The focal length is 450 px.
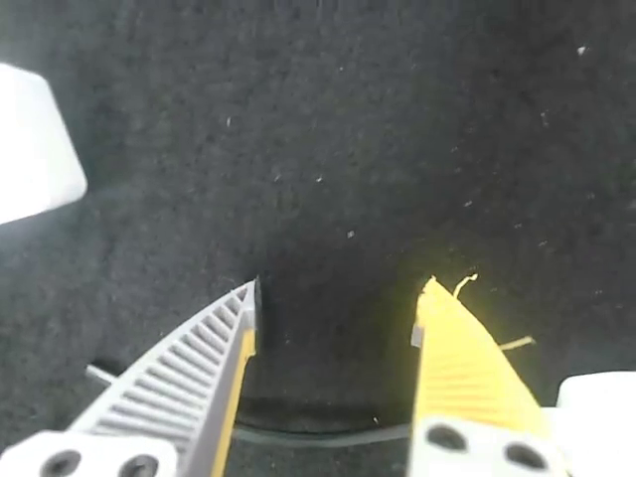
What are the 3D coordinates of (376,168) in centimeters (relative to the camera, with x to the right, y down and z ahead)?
(1.9, -1.7, 12.2)

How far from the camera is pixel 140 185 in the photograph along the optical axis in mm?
115

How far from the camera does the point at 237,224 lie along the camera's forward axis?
12.0 cm

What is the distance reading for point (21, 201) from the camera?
97mm

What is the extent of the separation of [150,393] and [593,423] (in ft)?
0.396

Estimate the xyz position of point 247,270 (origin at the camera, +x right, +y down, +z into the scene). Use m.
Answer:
(-0.016, 0.010, 0.122)

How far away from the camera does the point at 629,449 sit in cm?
12.7

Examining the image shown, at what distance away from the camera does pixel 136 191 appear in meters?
0.115

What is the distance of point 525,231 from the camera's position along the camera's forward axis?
13.1cm

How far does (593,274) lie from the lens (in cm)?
13.6

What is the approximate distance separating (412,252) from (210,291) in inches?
2.25

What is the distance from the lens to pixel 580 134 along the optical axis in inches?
5.05

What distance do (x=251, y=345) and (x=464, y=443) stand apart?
5.4 cm

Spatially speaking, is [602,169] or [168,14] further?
[602,169]

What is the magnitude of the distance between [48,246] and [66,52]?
4.8 centimetres

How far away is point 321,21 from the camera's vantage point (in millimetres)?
115

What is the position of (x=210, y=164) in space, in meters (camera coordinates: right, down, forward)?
(-0.025, -0.017, 0.116)

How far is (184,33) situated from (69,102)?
3.3cm
